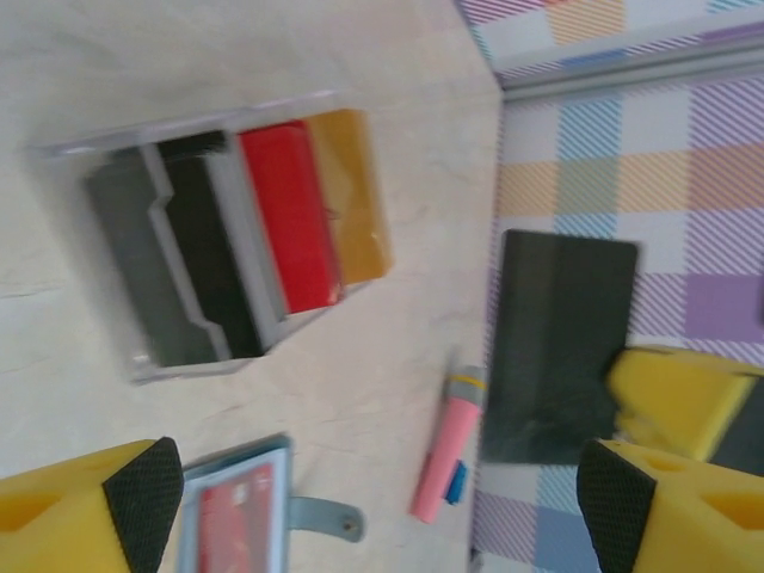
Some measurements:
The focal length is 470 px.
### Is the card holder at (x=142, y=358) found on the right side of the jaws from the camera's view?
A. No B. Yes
A

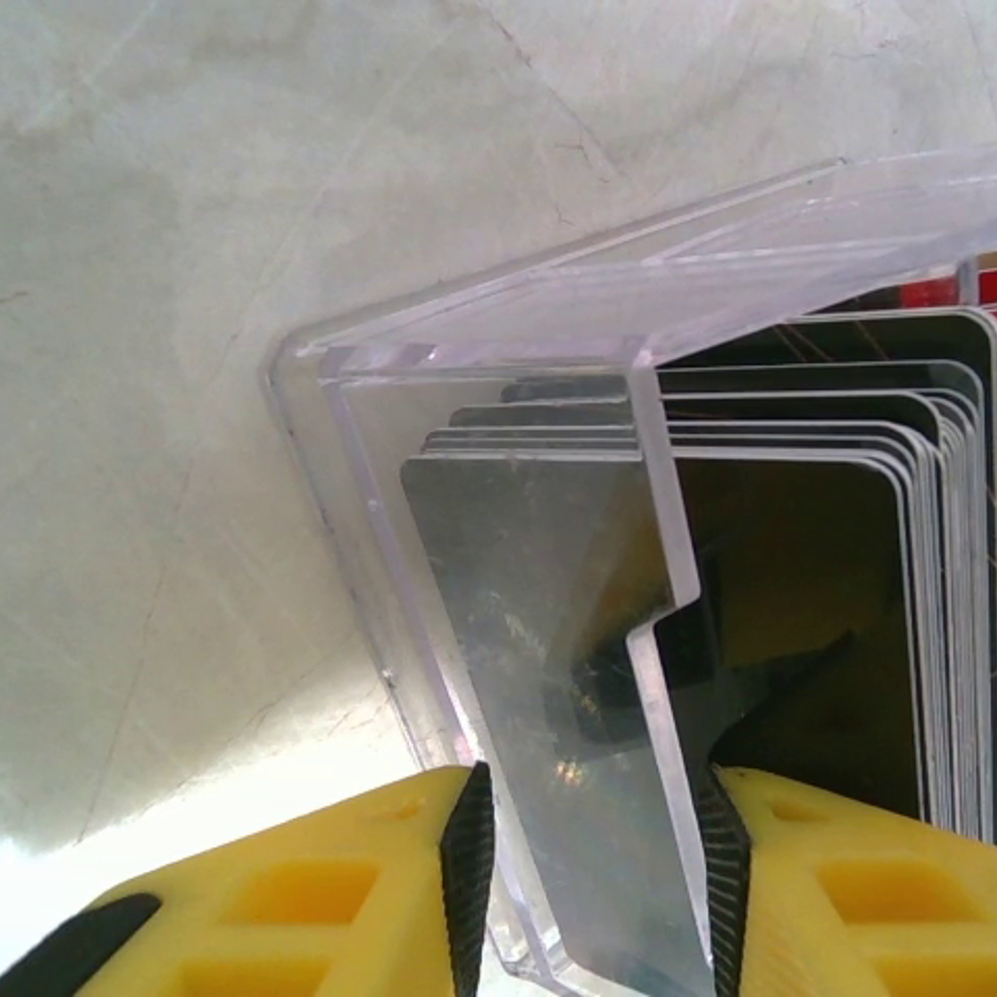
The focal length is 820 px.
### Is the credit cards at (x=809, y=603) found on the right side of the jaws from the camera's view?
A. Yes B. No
A

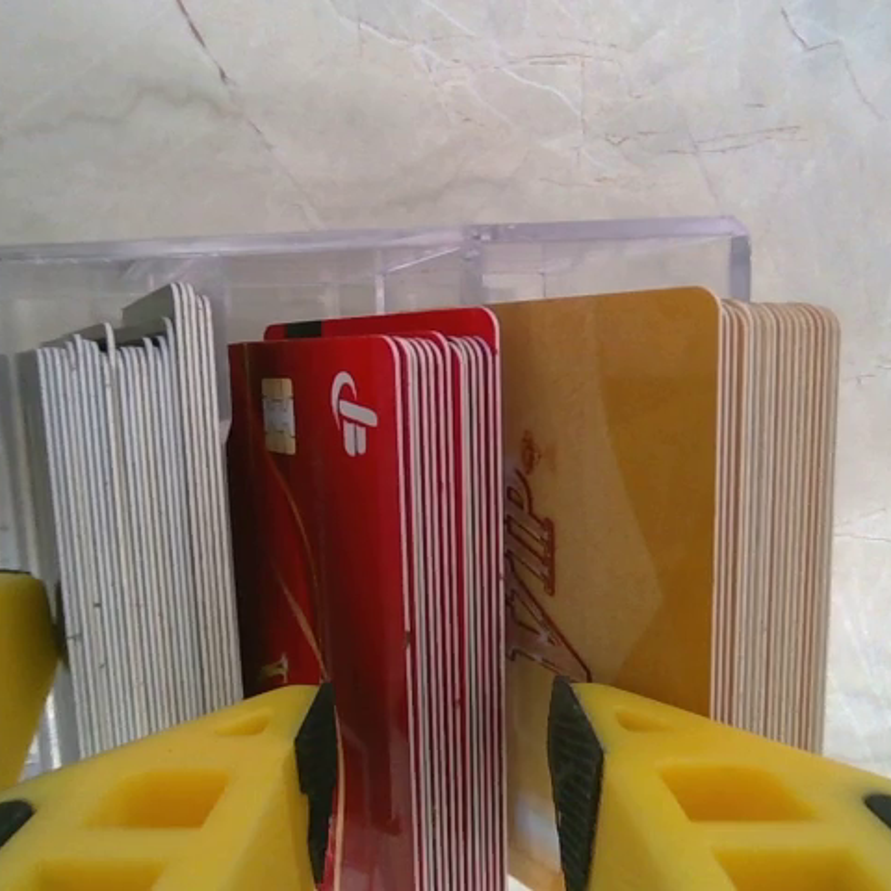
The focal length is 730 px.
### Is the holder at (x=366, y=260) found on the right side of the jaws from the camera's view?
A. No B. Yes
A

